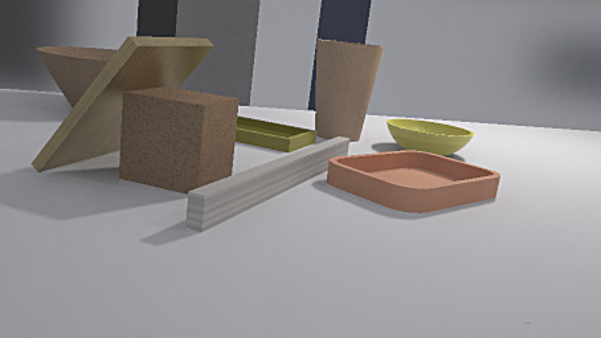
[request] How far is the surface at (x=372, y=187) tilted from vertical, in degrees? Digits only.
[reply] 0
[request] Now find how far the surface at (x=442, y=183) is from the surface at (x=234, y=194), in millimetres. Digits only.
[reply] 169
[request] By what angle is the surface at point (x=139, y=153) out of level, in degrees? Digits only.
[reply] 90
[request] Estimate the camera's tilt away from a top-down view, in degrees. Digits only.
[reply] 76
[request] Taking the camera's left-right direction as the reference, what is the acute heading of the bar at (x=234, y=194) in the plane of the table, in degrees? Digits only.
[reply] 67
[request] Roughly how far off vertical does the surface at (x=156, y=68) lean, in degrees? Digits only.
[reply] 38
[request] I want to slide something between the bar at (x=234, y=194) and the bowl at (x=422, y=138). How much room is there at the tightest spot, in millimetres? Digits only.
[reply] 87
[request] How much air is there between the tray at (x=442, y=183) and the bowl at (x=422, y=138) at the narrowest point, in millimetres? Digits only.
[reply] 54
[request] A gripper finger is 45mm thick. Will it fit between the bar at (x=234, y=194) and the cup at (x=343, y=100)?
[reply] yes
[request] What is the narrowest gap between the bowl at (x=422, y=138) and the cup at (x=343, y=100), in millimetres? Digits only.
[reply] 24
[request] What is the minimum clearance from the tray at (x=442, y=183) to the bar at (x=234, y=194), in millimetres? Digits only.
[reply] 11
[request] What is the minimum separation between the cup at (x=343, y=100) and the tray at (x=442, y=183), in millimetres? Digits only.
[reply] 110
